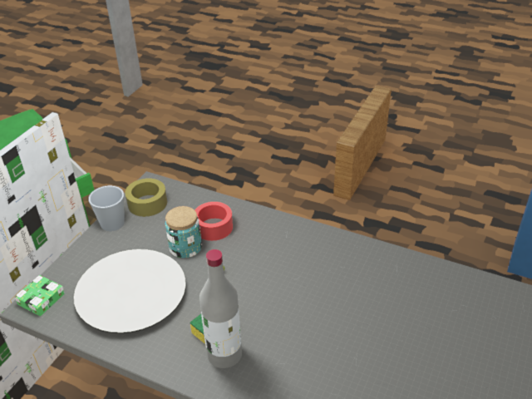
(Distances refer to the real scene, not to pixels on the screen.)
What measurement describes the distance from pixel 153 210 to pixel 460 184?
1.754 meters

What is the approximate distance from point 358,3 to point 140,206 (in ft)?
11.204

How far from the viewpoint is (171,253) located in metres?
1.601

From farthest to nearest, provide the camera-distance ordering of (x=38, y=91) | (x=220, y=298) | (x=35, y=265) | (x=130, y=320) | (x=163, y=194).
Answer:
(x=38, y=91)
(x=35, y=265)
(x=163, y=194)
(x=130, y=320)
(x=220, y=298)

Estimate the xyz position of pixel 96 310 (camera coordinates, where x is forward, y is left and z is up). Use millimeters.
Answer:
(1460, 394, -257)

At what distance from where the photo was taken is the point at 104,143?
3.301 m

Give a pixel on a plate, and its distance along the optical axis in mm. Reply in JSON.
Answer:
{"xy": [130, 290], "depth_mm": 1512}

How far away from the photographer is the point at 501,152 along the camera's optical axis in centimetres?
315.7

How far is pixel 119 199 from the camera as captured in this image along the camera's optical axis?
1.690m

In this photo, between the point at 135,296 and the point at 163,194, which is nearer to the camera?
the point at 135,296

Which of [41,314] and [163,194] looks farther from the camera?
[163,194]

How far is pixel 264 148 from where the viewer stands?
127.26 inches

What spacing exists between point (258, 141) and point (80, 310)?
1.954 metres

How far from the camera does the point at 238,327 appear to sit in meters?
1.291

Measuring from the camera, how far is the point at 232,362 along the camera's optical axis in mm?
1335

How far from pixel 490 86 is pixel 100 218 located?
108.40 inches

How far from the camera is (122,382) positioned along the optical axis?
7.132 feet

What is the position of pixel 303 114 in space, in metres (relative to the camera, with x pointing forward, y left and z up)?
(3.474, -0.209, 0.470)
